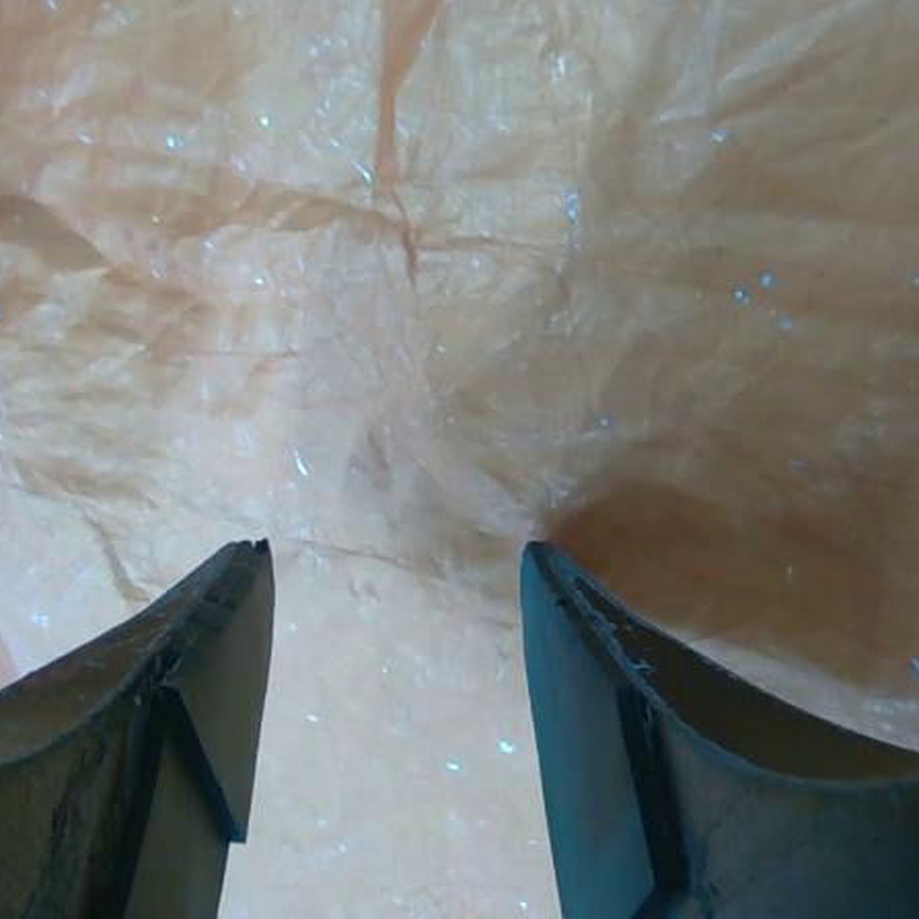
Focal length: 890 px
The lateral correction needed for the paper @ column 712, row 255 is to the right.
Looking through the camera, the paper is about 11.5 cm away.
